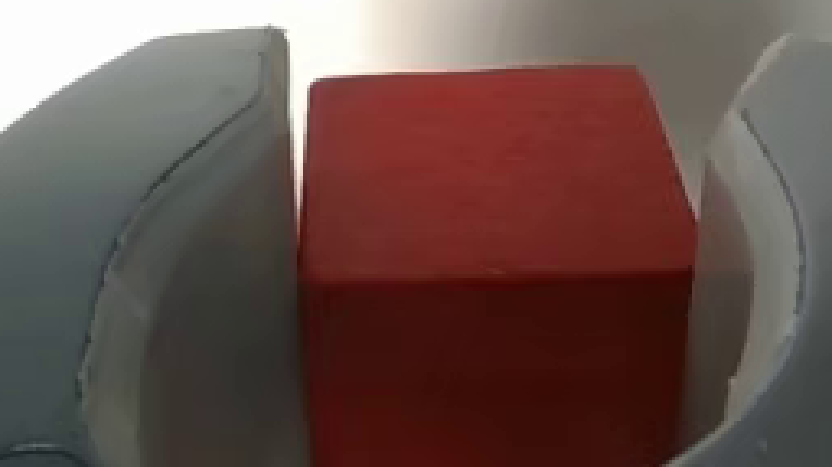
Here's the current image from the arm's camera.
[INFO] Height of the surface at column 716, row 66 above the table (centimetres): 0.0
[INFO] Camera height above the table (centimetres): 24.4
